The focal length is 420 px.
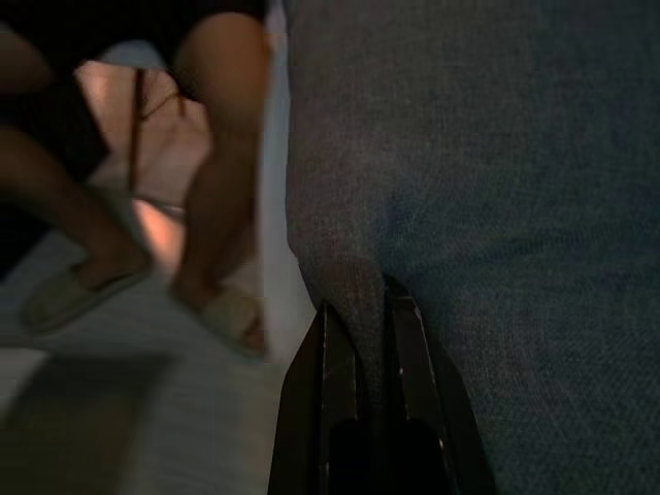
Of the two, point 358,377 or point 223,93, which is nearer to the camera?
point 358,377

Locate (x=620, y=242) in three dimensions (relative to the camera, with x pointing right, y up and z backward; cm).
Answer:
(7.4, 0.0, -10.8)

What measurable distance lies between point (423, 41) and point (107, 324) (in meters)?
0.92

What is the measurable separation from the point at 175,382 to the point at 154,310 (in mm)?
167

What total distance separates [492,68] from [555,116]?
0.076ft

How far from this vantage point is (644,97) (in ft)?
0.40

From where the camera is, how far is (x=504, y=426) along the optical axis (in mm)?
84

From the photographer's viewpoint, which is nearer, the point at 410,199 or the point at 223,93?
the point at 410,199

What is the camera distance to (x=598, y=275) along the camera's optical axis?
0.340ft

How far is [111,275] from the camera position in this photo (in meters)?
0.88

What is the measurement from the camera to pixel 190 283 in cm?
82.5

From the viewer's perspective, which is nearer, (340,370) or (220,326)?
(340,370)

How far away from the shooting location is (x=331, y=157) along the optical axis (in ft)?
0.36

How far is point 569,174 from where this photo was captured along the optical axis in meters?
0.11

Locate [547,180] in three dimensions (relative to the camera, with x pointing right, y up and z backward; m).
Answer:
(0.058, 0.017, -0.114)

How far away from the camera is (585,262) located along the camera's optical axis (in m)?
0.11

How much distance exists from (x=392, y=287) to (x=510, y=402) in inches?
1.37

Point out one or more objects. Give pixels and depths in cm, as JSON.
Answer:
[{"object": "grey fabric", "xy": [495, 206], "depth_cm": 11.1}]
